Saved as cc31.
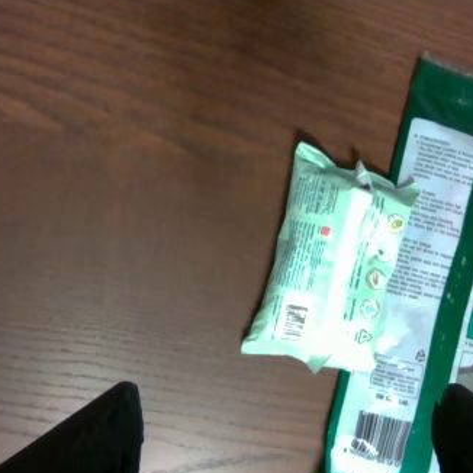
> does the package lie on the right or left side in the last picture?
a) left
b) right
b
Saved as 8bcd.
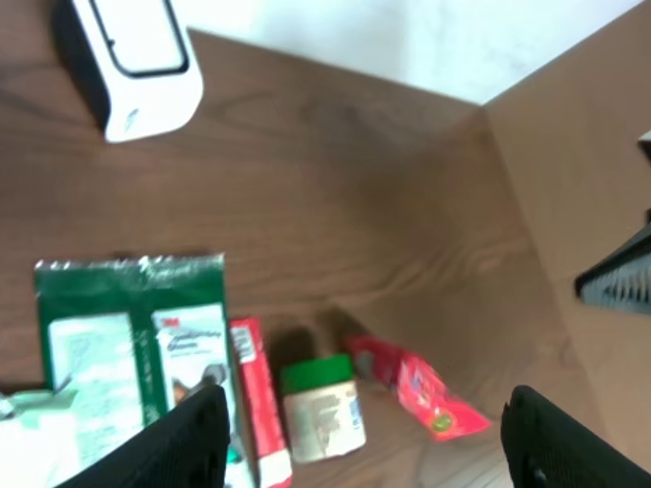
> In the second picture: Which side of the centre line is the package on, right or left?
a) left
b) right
a
